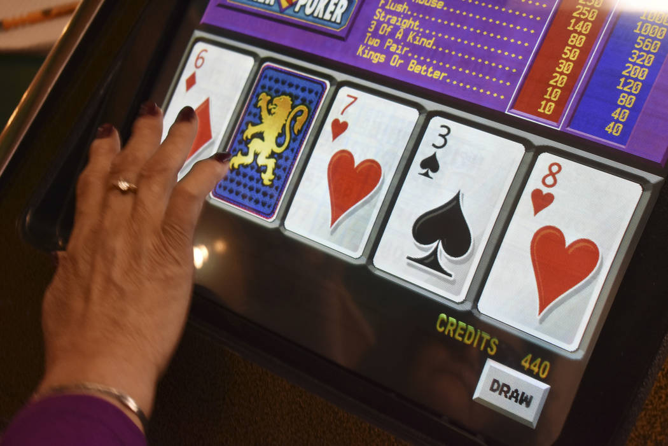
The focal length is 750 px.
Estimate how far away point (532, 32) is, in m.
0.423
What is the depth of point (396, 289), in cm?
42.5
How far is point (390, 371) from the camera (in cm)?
42.1
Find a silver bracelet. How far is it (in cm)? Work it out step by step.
Position in the image: (102, 390)
Edges: (34, 394), (147, 418)
Size in pixels = sqrt((147 - 34)^2 + (418 - 394)^2) = 116 px
Actual size ≈ 6.0 cm
Distance = focal length * actual size / size in pixels = 750 * 6.0 / 116 = 38.8 cm
